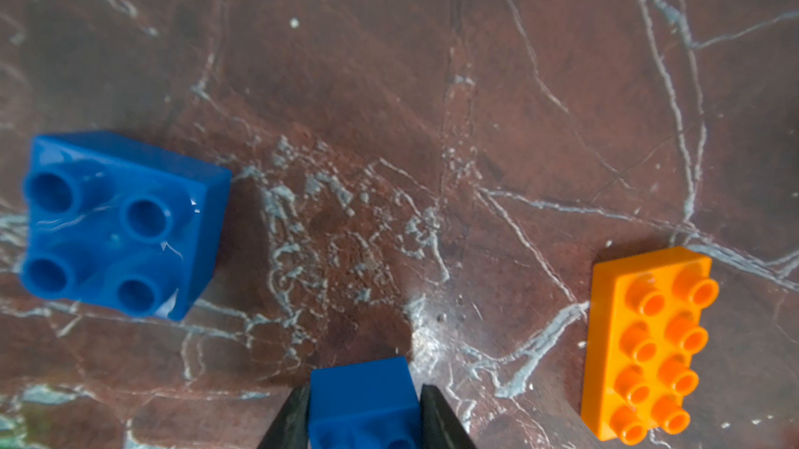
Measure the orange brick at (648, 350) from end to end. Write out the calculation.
Real span ≈ 6.3 cm
Edges: (640, 441), (658, 251)
Span in pixels = √((658 - 640)² + (441 - 251)²) = 191 px
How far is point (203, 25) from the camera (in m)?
0.072
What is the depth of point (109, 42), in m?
0.071
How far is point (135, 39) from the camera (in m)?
0.071
